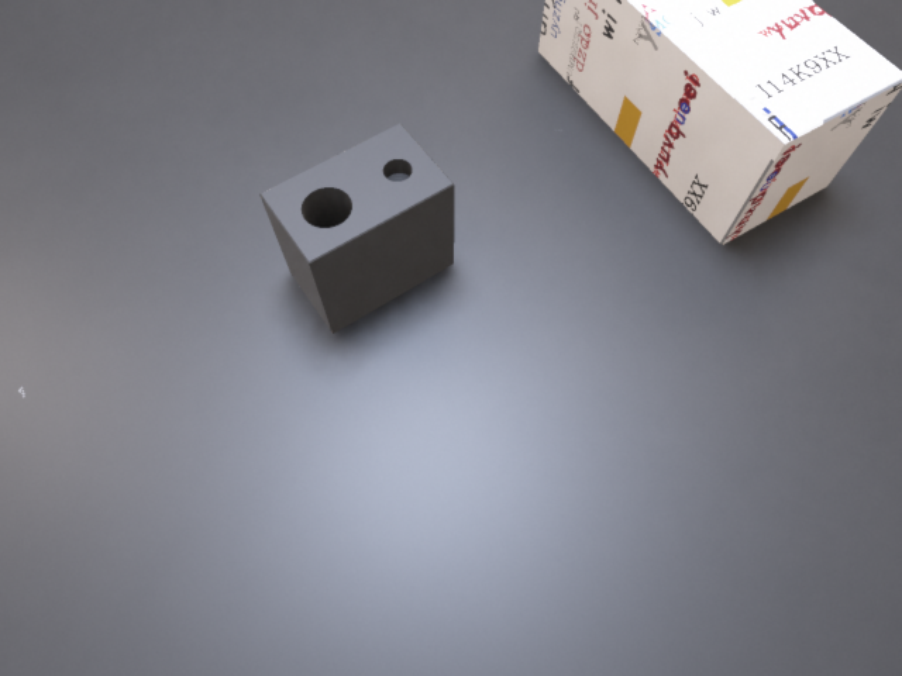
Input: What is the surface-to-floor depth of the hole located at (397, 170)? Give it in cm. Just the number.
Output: 0.8
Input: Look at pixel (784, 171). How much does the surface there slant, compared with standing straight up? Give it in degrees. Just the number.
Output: 0
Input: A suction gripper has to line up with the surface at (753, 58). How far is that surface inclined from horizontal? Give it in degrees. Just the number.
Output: 0
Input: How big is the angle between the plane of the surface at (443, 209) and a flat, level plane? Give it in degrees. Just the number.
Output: 90
